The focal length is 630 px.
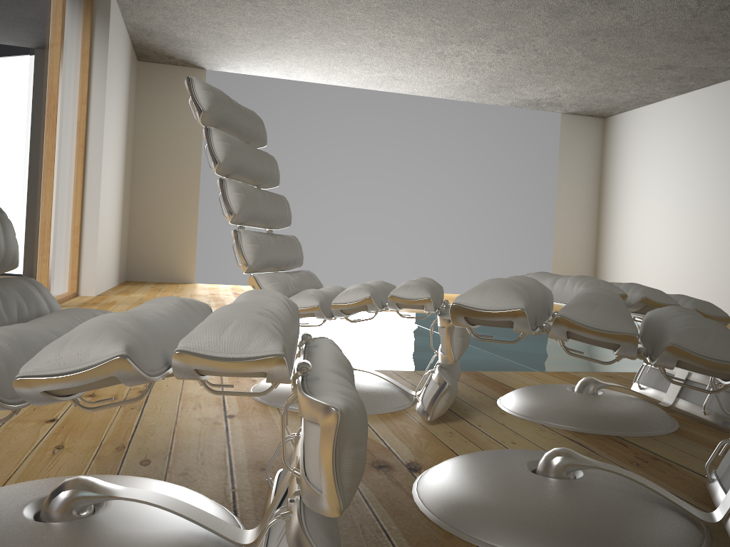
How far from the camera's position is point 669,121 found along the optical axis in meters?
7.31

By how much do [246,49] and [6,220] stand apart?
5.65 meters

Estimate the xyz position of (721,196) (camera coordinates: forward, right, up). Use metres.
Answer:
(6.52, 3.68, 0.60)

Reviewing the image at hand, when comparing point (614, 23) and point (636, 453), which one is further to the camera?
point (614, 23)

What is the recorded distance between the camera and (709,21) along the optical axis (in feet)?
16.4

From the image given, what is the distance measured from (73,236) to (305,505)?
14.9 feet

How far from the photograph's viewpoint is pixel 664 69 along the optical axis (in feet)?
20.6

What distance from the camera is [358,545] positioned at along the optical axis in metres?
1.02

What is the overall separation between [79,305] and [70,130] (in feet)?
4.12

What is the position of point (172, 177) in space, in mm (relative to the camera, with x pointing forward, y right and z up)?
(7133, -2177, 868)

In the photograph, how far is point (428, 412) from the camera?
175 cm

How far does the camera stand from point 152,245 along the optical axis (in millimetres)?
7094

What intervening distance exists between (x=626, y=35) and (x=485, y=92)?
7.41 ft

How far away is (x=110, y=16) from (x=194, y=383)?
13.1 feet

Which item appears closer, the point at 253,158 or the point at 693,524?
the point at 693,524

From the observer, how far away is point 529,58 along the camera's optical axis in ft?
20.2

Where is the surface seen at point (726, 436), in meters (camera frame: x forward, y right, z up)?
(1.81, 1.04, -0.52)

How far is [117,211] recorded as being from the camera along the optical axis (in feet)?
19.8

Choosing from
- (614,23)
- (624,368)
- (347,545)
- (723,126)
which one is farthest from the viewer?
(723,126)

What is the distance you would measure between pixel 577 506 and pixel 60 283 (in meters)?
4.20

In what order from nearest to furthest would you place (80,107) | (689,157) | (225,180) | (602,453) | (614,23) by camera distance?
(602,453) → (225,180) → (80,107) → (614,23) → (689,157)

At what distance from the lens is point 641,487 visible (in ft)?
3.97

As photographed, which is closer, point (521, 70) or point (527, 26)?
point (527, 26)
